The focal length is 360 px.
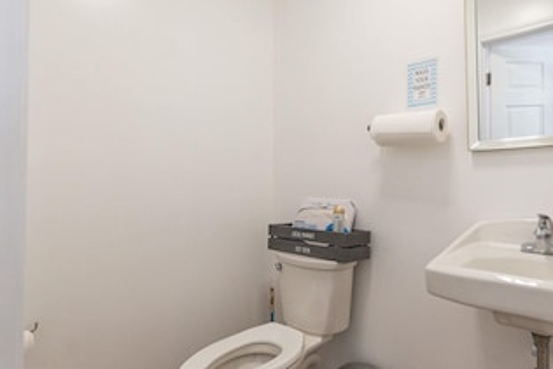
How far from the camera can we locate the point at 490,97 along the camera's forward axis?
116 cm

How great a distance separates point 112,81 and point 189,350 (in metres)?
1.20

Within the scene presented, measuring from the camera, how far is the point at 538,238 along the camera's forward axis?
39.1 inches

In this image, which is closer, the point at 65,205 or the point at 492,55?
the point at 492,55

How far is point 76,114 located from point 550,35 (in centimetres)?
167

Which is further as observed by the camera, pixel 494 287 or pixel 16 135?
pixel 494 287

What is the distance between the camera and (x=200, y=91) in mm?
1779

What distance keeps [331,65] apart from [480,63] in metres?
0.71

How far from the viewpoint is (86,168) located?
150 centimetres

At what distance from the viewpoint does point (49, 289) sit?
1.44m

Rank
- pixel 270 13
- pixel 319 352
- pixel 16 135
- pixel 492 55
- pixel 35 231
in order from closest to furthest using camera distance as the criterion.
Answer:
pixel 16 135, pixel 492 55, pixel 35 231, pixel 319 352, pixel 270 13

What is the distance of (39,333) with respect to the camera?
1.42 meters

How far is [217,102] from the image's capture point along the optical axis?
1835 mm

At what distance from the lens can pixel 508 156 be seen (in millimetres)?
1116

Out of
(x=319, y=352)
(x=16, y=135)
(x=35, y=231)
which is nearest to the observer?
(x=16, y=135)

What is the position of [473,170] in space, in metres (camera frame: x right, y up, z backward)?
(0.73, 0.05, -1.21)

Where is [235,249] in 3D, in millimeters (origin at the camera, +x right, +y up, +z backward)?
(-164, -318, -1899)

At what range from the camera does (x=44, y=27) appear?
4.60 ft

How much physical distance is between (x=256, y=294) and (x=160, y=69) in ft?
3.88

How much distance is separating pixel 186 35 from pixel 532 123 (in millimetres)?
1484

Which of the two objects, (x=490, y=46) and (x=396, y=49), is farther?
(x=396, y=49)

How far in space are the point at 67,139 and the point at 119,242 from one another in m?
0.43

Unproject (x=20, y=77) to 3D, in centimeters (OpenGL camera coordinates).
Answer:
(-41, 18, -68)
